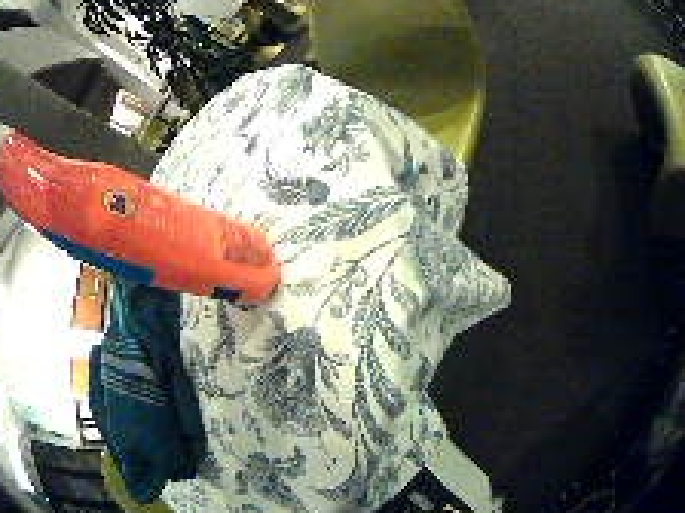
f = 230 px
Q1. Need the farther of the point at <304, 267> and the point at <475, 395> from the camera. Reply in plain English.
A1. The point at <475, 395> is further.

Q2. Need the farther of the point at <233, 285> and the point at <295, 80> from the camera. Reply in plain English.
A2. The point at <295, 80> is further.

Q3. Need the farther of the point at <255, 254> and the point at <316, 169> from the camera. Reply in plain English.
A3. The point at <316, 169> is further.

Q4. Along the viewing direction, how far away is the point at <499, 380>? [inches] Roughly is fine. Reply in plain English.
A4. Its depth is about 27 inches.

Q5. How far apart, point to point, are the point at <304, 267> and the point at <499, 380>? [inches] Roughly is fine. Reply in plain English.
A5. They're about 36 inches apart.

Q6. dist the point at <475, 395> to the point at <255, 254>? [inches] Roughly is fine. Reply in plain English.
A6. Best guess: 37 inches.

